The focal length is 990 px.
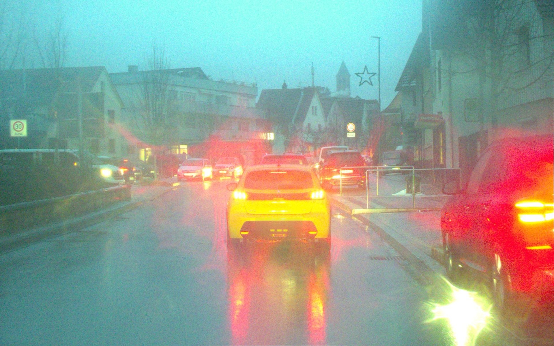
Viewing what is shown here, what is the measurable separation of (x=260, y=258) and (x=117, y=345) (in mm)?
7479

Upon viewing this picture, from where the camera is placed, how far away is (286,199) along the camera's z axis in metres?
15.4

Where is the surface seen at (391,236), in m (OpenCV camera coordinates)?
(2.23, 1.28, 18.90)

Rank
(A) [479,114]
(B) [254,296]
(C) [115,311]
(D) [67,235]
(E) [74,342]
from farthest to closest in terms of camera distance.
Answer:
(A) [479,114] → (D) [67,235] → (B) [254,296] → (C) [115,311] → (E) [74,342]

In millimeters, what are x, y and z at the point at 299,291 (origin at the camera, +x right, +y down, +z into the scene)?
(379, 1877, 15342)

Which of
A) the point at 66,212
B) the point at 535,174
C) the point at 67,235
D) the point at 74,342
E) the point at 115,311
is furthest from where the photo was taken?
the point at 66,212

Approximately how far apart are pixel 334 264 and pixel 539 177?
7003mm

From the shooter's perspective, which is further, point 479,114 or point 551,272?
point 479,114

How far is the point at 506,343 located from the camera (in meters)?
8.27

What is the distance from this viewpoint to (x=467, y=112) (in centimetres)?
3875

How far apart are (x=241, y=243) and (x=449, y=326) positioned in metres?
6.71

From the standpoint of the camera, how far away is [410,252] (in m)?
15.9

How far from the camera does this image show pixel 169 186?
176 feet

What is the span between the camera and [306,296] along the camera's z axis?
607 inches

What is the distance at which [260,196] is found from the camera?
15.5m

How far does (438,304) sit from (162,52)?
45.7 meters

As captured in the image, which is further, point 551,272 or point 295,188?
point 295,188

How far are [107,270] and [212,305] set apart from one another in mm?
3839

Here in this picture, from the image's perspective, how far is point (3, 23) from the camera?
21398 mm

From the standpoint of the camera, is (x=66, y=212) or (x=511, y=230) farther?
(x=66, y=212)

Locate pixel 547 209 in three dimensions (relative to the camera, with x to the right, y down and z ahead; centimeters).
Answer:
(231, 33, 840)

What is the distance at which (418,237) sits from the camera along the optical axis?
19.0 metres

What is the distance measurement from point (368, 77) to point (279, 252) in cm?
4517
